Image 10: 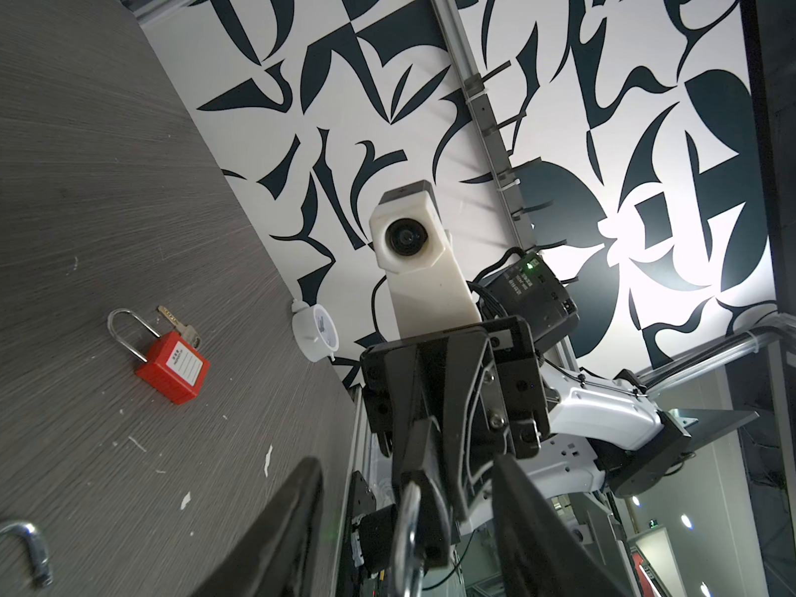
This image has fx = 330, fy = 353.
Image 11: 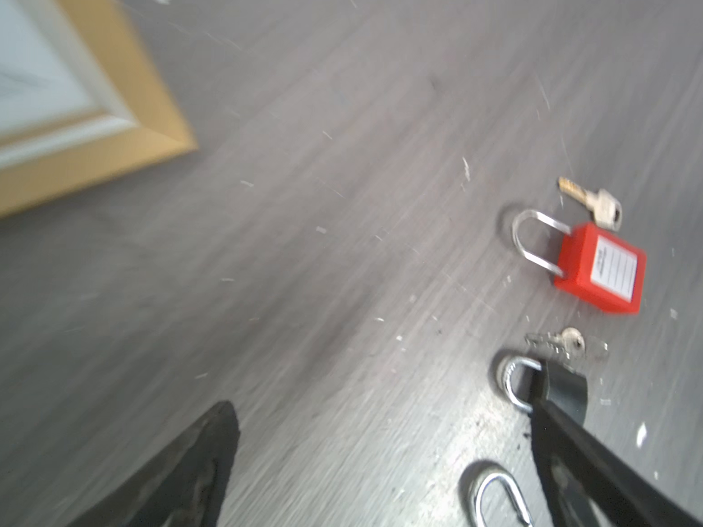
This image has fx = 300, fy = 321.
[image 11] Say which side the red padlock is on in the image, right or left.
right
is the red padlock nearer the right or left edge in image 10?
left
